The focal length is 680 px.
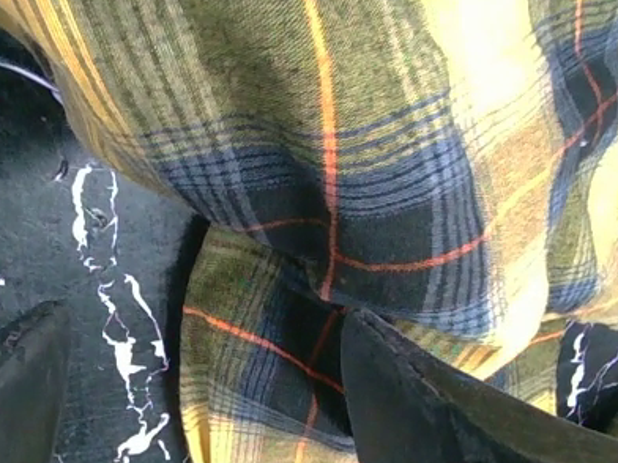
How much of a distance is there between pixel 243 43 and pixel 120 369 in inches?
6.01

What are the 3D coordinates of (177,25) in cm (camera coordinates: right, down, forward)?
(-2.2, -3.4, 10.9)

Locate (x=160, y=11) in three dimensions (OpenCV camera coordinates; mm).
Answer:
(-24, -35, 108)

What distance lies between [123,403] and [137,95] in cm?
15.3

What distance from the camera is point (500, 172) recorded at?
16.0 cm

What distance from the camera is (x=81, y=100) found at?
0.119 metres

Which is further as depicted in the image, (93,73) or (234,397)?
(234,397)

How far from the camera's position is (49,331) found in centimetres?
12.6

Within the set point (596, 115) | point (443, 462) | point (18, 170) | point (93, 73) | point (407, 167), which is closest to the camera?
point (443, 462)

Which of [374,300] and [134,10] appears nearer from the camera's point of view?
[134,10]

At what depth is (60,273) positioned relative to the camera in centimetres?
20.4

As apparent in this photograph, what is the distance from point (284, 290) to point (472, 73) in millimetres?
99

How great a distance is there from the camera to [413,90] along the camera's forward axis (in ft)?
0.426

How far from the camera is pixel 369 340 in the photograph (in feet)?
0.417

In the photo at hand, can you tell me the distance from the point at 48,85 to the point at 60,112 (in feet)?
0.034

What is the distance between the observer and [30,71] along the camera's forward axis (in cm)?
17.2

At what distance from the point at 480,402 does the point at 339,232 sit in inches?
2.00

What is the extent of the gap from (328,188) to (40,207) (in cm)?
10.4

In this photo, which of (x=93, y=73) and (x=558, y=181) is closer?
(x=93, y=73)

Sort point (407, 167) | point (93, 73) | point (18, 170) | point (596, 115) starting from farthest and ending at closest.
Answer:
point (596, 115), point (18, 170), point (407, 167), point (93, 73)

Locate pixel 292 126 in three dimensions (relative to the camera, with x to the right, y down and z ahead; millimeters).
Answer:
(-3, -18, 120)

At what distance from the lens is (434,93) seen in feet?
0.441

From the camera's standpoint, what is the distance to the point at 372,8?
0.123 meters
